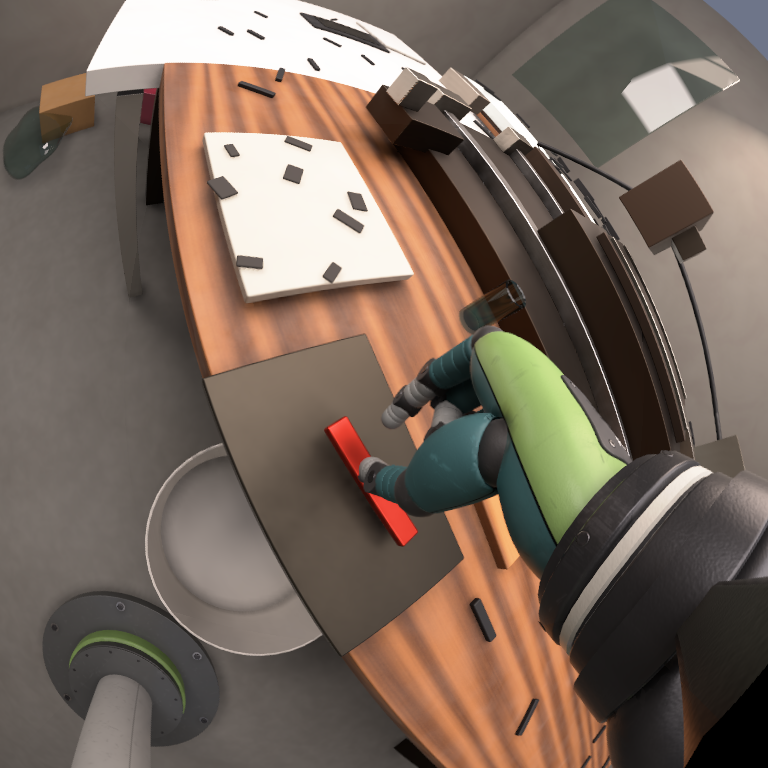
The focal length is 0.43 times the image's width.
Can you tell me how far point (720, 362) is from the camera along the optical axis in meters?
1.34

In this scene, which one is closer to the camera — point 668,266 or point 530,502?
point 530,502

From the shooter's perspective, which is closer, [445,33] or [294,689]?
[294,689]

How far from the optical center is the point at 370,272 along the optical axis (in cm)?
30.0

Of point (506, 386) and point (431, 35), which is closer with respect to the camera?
point (506, 386)

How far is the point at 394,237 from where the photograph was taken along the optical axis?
337mm

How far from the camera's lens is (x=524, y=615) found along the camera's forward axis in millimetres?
306

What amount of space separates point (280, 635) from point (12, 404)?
0.98m

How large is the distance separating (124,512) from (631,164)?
303.5cm

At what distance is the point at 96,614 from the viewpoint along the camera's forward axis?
0.47 meters

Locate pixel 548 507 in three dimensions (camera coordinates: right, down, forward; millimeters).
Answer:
(39, 29, 68)

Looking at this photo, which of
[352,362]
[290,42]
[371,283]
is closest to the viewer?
[352,362]

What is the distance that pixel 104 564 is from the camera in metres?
0.57

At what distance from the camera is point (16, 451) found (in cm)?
49.2

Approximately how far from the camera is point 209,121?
0.887ft

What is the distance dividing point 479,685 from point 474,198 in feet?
2.07

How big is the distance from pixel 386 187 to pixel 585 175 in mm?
2235

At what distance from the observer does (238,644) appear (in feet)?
1.67

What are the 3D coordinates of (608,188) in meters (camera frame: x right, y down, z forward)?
(1.518, -1.322, 1.597)

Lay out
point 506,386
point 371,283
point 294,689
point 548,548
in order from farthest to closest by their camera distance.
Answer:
point 294,689 > point 371,283 > point 506,386 > point 548,548

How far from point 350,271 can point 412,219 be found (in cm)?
17.7

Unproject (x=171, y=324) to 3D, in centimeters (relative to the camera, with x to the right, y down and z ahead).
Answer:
(-66.4, -18.6, 87.5)

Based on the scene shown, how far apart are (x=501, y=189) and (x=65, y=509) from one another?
1.24 metres
